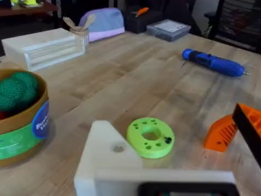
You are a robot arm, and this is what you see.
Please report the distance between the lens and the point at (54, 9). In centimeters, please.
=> Somewhere near 161.8 cm.
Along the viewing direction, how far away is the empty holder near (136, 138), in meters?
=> Roughly 0.360 m from the viewpoint.
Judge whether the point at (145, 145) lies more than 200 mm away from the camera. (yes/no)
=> Yes
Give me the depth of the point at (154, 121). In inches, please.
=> 15.9 in.
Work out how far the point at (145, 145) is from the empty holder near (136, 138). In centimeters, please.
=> They're about 2.1 cm apart.
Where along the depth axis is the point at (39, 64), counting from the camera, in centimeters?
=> Roughly 56.5 cm from the viewpoint.
